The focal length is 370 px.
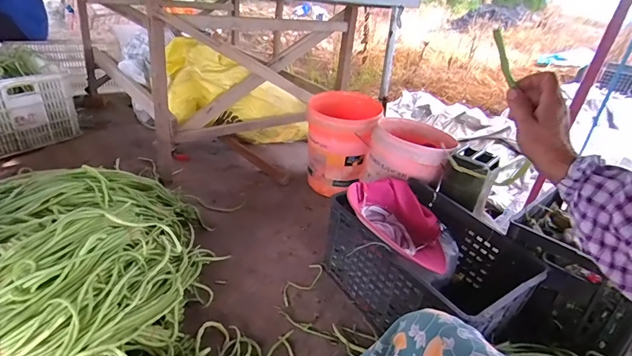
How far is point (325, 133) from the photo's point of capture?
1.51 metres

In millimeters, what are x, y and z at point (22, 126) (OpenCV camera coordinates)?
(-1255, -220, 1582)

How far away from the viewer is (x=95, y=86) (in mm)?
2223

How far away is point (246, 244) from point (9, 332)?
713mm

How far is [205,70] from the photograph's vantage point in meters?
1.56

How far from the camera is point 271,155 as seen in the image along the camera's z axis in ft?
6.00

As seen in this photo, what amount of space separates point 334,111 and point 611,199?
1.34 metres

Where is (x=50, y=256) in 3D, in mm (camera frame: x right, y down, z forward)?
(-524, 155, 728)

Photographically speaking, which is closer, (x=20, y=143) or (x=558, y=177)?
(x=558, y=177)

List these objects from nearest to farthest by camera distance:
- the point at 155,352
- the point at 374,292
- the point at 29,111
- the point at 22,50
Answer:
the point at 155,352
the point at 374,292
the point at 29,111
the point at 22,50

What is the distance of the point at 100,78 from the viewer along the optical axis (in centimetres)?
222.1

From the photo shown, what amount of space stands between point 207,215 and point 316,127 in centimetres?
55.5

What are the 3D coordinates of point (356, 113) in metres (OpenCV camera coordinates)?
(0.179, -0.292, 1.654)

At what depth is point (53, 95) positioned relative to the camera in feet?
5.38

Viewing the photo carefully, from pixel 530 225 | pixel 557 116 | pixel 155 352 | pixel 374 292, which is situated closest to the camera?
pixel 557 116

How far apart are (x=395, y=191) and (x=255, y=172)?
72.9cm

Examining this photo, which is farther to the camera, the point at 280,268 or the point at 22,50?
the point at 22,50

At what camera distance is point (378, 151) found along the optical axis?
1366 mm

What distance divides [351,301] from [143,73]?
1376 millimetres

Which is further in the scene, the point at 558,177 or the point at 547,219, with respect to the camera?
the point at 547,219

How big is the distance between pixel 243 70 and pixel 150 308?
44.05 inches

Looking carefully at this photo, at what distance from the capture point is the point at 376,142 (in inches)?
53.97

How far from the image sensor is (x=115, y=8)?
2.23 meters
